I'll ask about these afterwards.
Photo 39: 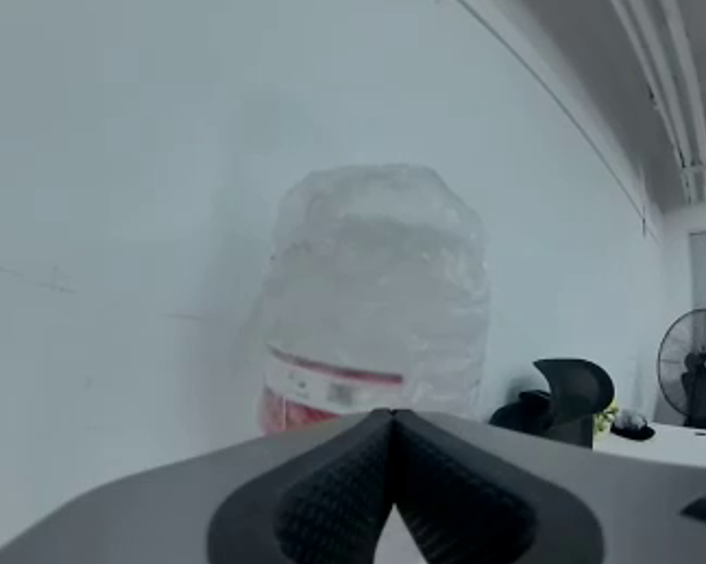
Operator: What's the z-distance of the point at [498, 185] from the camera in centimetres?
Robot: 78.9cm
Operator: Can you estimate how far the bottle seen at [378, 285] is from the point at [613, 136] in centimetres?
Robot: 225.0cm
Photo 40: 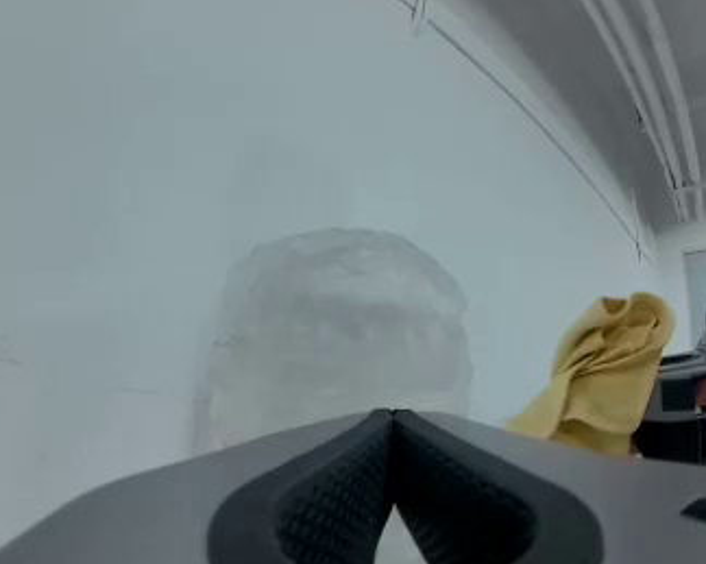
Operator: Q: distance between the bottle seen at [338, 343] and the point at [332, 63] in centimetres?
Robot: 53.4cm
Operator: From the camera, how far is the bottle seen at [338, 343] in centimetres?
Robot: 23.2cm
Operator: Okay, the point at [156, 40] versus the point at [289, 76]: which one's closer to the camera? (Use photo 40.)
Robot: the point at [156, 40]
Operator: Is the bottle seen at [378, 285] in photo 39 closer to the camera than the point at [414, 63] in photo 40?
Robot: yep
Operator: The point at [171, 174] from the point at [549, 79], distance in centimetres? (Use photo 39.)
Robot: 138.8cm
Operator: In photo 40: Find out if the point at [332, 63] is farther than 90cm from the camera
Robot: nope
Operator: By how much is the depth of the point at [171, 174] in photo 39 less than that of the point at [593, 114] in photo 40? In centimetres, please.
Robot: 121.6cm
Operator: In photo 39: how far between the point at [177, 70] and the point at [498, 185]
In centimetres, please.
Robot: 75.3cm
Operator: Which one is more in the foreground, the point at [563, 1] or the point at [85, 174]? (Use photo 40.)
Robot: the point at [85, 174]
